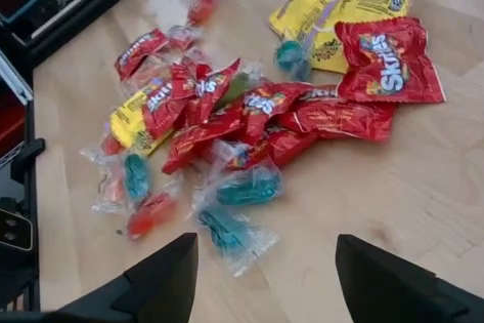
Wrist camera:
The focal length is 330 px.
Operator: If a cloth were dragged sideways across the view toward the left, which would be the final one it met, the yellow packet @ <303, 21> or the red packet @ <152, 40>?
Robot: the red packet
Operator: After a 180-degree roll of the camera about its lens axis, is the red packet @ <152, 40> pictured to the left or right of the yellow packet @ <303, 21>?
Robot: right
